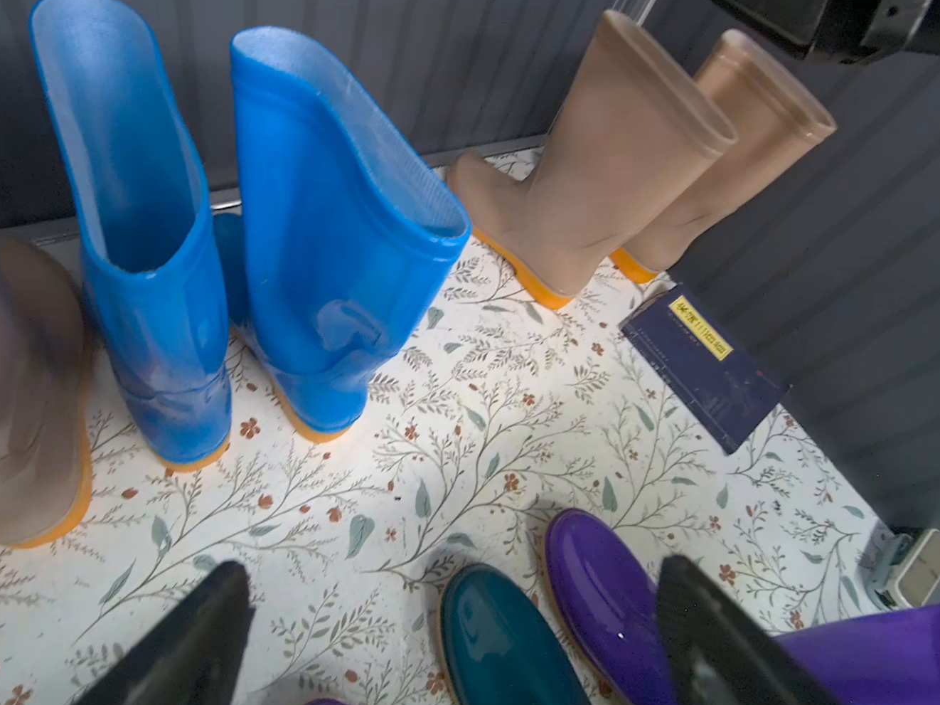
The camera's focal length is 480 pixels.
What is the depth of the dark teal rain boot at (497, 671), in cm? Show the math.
Real span ≈ 8.3 cm
Edges: (453, 695), (558, 641)
Span in pixels = √((558 − 453)² + (695 − 641)²) = 118 px
Depth = focal length × real span / span in pixels = 480 × 8.3 / 118 = 33.8 cm
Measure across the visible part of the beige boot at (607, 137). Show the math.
Real span ≈ 26.6 cm
Edges: (494, 247), (680, 67)
Span in pixels = √((680 − 494)² + (247 − 67)²) = 259 px
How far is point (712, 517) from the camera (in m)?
0.509
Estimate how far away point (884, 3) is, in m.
0.166
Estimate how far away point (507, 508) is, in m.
0.445
